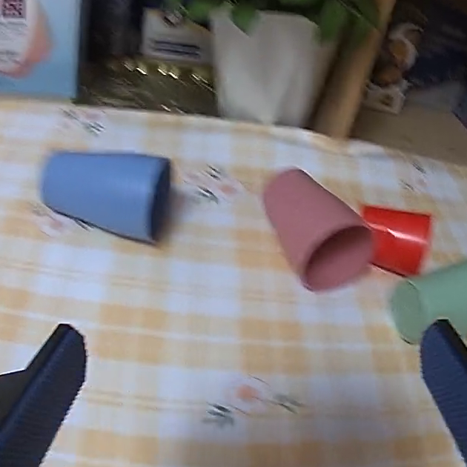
1. Would a block dropped immediately to the image-right of the flowerpot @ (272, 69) crowd the space between the flowerpot and the blue cup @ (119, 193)?
No.
2. If this photo were rotated 90 degrees counterclockwise, would the flowerpot be above or below the blue cup?
Above.
3. Cropping in from just one edge, from which edge, top or bottom, would the blue cup survive longer than the flowerpot?
Top.
